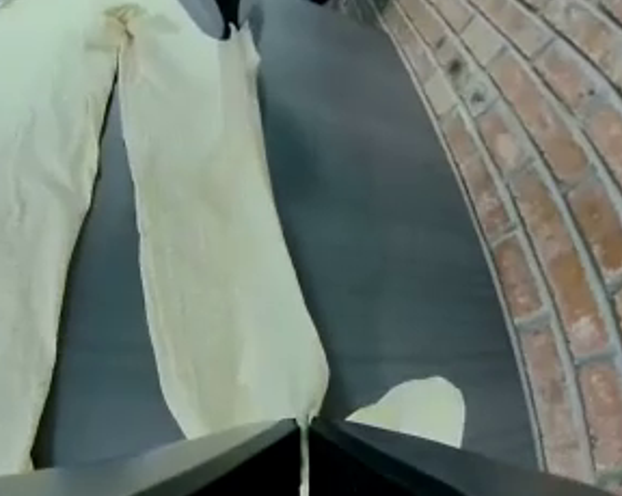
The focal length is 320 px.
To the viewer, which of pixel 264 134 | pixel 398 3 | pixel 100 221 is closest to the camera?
pixel 100 221

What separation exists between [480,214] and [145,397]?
443 mm

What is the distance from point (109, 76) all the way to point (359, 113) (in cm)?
32.8

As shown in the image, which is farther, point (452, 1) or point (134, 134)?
point (452, 1)

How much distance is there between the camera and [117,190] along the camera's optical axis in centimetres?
25.5

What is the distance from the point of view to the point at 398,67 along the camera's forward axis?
61.2cm

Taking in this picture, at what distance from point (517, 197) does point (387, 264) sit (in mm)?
206

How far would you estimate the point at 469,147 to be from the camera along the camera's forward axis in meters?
0.459

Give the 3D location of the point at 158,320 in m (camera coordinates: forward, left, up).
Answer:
(0.219, 0.109, -0.051)

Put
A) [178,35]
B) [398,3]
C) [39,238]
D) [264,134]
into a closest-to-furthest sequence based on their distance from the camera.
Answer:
[39,238] → [264,134] → [178,35] → [398,3]

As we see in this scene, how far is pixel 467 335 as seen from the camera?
32.3 cm

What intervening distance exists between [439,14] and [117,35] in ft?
1.885

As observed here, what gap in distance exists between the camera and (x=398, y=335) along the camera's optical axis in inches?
11.44

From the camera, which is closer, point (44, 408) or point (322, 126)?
point (44, 408)

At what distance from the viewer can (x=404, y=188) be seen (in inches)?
15.93

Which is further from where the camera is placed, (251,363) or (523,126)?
(523,126)

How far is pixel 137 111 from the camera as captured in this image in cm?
30.4

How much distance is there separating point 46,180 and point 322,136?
298 mm

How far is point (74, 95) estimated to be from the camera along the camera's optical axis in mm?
269

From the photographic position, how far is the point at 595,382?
0.249 metres

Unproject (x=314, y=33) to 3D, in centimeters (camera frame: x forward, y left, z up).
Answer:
(55.4, -0.6, 40.3)

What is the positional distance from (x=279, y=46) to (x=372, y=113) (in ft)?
0.608

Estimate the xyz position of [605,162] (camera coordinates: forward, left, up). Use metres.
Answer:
(0.270, -0.308, 0.092)
